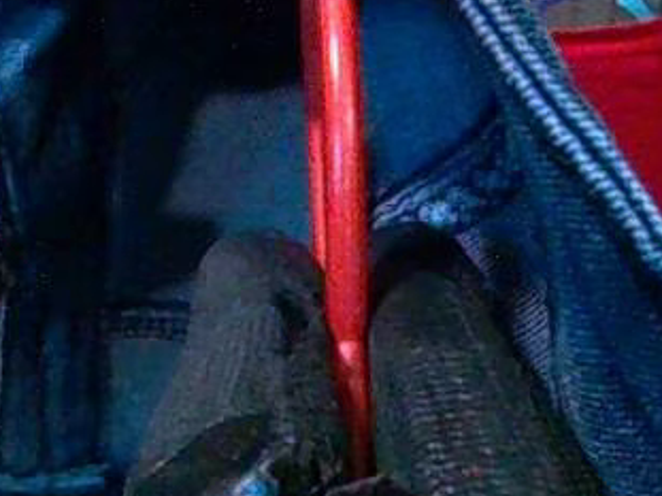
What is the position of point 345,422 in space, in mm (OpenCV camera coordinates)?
(1, 13, 68)

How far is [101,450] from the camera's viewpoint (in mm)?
160

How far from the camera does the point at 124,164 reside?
0.149 metres

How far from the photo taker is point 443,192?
111 millimetres

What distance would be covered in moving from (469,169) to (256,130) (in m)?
0.047

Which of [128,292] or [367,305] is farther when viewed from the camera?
[128,292]

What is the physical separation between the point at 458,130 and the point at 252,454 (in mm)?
59

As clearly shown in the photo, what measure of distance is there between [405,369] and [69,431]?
10.8 cm

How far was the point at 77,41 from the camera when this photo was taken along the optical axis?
12.8 cm

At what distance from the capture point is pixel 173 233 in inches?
6.00

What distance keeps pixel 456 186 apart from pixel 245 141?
0.047 m

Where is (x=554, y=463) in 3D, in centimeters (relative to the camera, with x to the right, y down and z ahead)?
(1.5, 1.5, 6.1)

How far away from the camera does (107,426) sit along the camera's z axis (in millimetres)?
159

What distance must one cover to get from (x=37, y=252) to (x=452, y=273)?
87 mm

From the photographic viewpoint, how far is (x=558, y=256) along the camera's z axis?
83mm

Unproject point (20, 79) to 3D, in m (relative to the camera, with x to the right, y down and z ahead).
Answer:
(-0.047, -0.026, 0.127)

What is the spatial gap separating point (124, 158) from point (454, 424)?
100 millimetres

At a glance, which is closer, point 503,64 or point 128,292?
point 503,64

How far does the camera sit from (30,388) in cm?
15.3

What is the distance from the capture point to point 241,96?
0.463 ft

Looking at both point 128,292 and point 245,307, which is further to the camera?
point 128,292
